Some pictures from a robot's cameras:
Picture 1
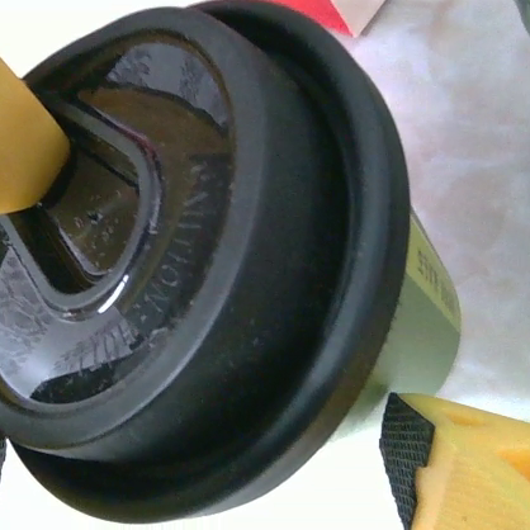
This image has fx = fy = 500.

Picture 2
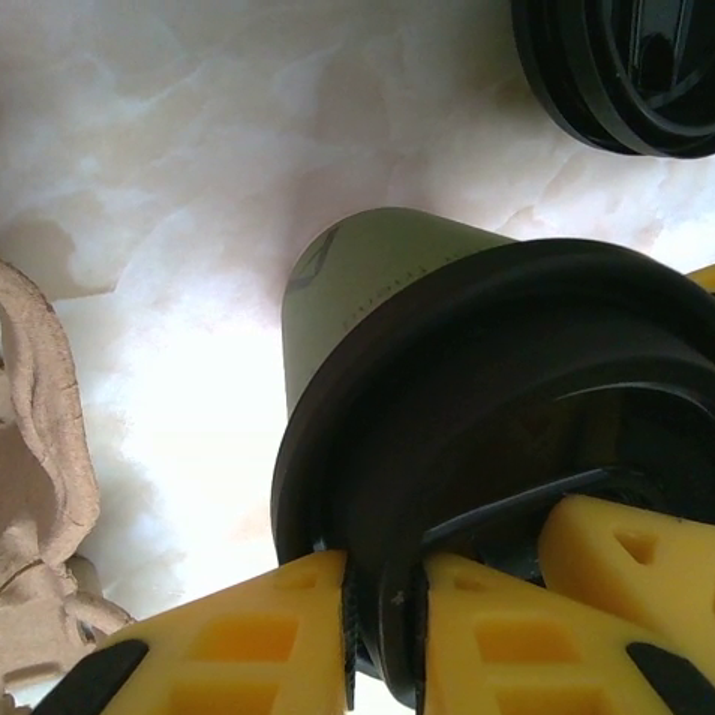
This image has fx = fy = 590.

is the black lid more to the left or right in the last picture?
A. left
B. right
B.
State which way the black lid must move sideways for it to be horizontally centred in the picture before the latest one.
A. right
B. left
A.
